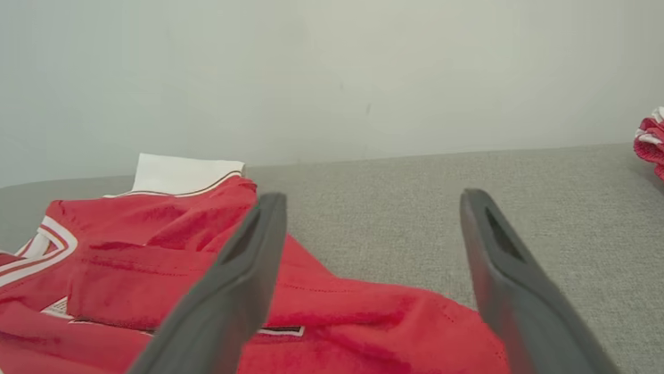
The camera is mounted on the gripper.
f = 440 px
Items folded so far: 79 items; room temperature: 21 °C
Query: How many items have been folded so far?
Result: So far, 79 items have been folded.
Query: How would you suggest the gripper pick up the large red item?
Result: Pinch a raised fold of the fabric gently and lift slowly so it doesn't snag.
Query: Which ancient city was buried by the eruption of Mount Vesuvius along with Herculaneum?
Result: Pompeii
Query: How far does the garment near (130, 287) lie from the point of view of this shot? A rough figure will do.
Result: 304 millimetres
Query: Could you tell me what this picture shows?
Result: A red garment with white stripes lies crumpled on a grey surface in front of a pale wall, with two dark gripper fingers in the foreground and a red and white bundle at the right edge.
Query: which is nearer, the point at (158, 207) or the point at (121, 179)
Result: The point at (158, 207)
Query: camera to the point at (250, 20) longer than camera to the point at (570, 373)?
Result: Yes
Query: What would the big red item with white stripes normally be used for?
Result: Wearing as clothing
